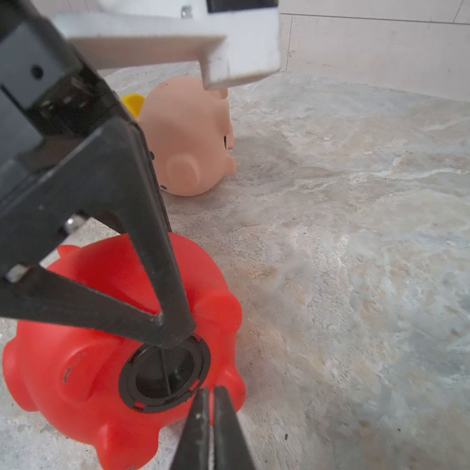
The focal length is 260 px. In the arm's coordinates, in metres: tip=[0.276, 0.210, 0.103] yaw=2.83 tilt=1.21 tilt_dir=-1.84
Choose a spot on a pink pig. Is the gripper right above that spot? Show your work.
Pink pig: pixel (184, 116)
Where the gripper would land: (226, 446)
Offset right in the picture ≈ -0.026 m
Offset up in the picture ≈ 0.221 m
Picture right, in the arm's axes = (cos(yaw), sin(yaw)) = (cos(2.83), sin(2.83)) = (-0.952, 0.307)
Picture up, in the arm's axes = (-sin(yaw), cos(yaw)) = (-0.307, -0.952)
Move = offset right · picture right + offset up · picture up = -0.026 · (-0.952, 0.307) + 0.221 · (-0.307, -0.952) = (-0.043, -0.218) m
Goal = tip + move = (0.276, 0.210) + (-0.043, -0.218) = (0.233, -0.008) m
Length of the move = √((-0.043)² + (-0.218)²) = 0.222 m
Lined up (within 0.02 m)? 0.222 ≥ 0.02, so no
